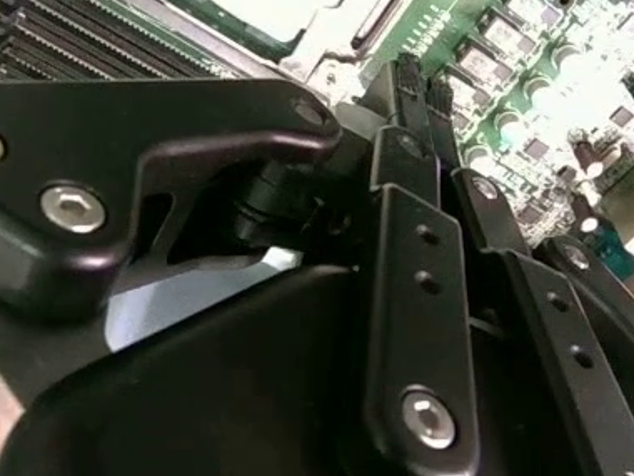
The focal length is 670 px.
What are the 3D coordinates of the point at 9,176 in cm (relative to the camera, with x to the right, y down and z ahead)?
(-3.5, -0.7, 7.7)

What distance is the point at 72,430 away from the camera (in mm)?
60

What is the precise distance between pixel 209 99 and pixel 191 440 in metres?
0.061

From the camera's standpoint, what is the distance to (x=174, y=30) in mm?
199

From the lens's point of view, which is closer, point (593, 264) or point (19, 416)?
point (19, 416)

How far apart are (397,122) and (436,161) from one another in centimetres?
1.5

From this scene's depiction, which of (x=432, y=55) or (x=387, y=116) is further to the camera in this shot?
(x=432, y=55)

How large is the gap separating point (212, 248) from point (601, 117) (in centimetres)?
14.8

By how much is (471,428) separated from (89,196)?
0.052 meters

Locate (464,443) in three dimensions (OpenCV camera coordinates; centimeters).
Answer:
(1.6, 2.2, 6.9)

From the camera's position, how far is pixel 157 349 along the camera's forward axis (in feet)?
0.236

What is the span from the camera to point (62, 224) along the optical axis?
2.94 inches

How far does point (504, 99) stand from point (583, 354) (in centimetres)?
12.9

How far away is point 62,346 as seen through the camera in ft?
0.247

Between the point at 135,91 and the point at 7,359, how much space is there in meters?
0.046

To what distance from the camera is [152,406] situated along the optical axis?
6.5cm

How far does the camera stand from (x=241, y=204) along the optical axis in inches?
4.56

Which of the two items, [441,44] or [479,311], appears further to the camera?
[441,44]

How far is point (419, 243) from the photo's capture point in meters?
0.098

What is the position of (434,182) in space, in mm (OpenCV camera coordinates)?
(22, -10, 124)

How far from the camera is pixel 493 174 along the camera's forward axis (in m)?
0.222

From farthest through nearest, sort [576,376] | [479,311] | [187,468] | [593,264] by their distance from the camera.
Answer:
[593,264], [479,311], [576,376], [187,468]

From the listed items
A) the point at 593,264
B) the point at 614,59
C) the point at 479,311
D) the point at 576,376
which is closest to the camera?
the point at 576,376
